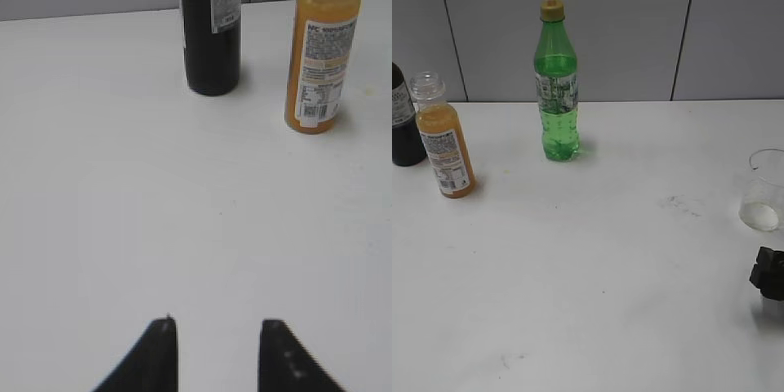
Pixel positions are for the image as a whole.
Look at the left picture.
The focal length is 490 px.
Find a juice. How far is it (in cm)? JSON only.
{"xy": [323, 62], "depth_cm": 41.9}
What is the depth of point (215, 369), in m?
0.341
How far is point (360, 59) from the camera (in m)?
0.557
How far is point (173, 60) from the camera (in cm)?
57.2
